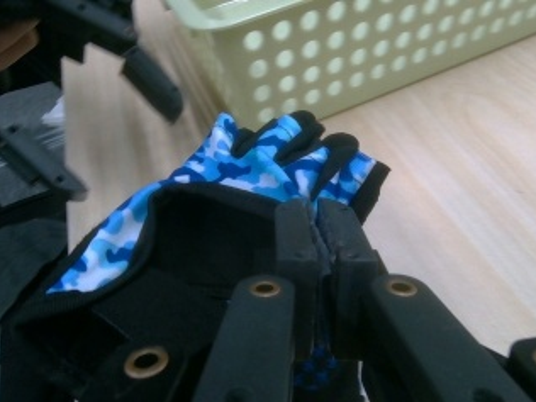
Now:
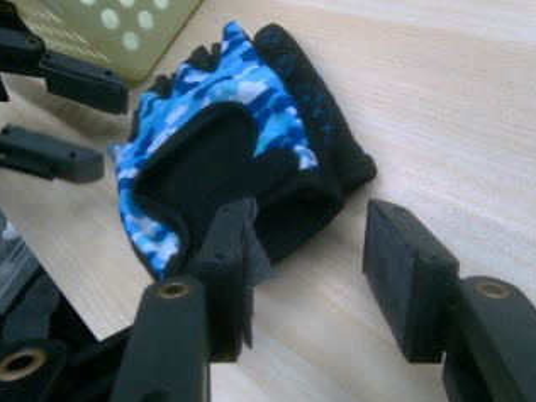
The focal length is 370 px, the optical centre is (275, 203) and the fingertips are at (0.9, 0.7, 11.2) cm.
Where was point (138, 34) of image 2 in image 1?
[272, 91]
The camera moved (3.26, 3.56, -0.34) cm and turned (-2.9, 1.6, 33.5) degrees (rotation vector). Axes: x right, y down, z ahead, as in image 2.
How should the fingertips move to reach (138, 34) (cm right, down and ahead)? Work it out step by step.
Match in image 1: (272, 91)
Lens distortion: small
Without the rotation = (272, 91) rotated by (2.9, -1.6, -33.5) degrees = (194, 95)
Parallax in y = 95 - 34 = 61 px
Pixels from centre = 95 - 203 = -108 px
Depth = (focal length * move down - pixels from centre * move ahead) / parallax = (370 * 3.56 - (-108) * (-0.34)) / 61 = (1317.2 - 36.72) / 61 = 1280.48 / 61 = 21.0 cm
Right of the camera ~ -7.9 cm
Down from the camera ~ -9.7 cm
From the fingertips = (right, down, depth) - fingertips = (-7.9, -9.7, 21.0) - (0.9, 0.7, 11.2) = (-8.8, -10.4, 9.8) cm
If I closed now, would that point be between the fingertips? no
